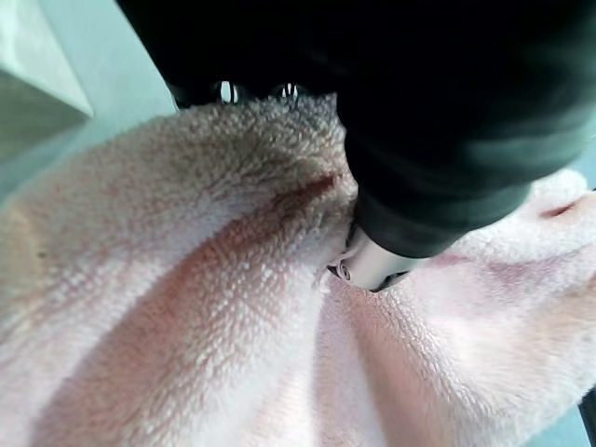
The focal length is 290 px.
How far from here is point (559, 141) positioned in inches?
2.05

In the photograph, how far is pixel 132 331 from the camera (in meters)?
0.108

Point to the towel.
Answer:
(187,327)

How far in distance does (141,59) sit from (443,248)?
23.3 cm

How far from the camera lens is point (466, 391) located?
0.333 feet

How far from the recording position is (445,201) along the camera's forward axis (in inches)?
2.54

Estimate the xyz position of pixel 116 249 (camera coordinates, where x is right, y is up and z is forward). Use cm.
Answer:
(-6.5, -0.3, 10.2)

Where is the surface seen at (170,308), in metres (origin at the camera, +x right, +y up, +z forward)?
(-0.049, -0.025, 0.108)

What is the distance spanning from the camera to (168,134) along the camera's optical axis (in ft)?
0.327

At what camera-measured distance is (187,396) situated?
0.340 ft

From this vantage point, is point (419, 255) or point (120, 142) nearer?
point (419, 255)

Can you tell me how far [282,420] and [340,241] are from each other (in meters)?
0.078

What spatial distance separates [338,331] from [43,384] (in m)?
0.107

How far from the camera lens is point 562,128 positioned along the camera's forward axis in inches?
1.97

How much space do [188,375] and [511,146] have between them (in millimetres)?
115

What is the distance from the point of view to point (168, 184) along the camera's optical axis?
0.100m

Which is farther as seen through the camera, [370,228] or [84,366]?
[84,366]

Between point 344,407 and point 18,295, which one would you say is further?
point 344,407
